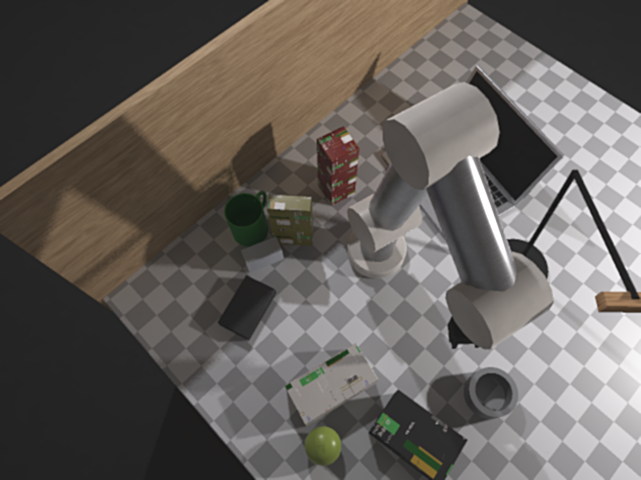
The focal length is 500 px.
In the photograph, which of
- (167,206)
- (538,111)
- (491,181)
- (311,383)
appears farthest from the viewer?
(538,111)

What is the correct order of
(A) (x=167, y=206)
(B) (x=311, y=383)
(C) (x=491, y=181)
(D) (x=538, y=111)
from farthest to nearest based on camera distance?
(D) (x=538, y=111)
(C) (x=491, y=181)
(A) (x=167, y=206)
(B) (x=311, y=383)

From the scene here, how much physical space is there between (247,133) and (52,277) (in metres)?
1.36

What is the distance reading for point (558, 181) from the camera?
1.28 meters

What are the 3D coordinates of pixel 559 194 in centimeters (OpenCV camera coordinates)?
(45.5, -8.7, 95.1)

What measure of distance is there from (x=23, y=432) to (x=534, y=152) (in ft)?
6.32

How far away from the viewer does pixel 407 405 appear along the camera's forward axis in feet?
3.27

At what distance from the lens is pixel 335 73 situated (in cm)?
125.1

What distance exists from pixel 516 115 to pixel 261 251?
26.16 inches

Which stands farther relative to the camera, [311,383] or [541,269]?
[541,269]

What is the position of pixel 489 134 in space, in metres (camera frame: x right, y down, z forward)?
(0.220, -0.138, 0.650)

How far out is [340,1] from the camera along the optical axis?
3.491 feet

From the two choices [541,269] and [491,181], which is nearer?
[541,269]

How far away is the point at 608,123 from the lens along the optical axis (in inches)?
53.12

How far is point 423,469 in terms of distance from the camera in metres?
0.95

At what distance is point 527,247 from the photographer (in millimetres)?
1102

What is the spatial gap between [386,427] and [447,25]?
1.17 m

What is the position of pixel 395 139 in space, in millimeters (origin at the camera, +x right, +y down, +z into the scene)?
(101, -136, 672)

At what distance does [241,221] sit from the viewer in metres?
1.24

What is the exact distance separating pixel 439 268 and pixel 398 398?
1.100 ft

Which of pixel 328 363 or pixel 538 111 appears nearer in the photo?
pixel 328 363

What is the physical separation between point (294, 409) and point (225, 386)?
0.519 ft

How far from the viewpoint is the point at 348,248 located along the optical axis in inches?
46.26
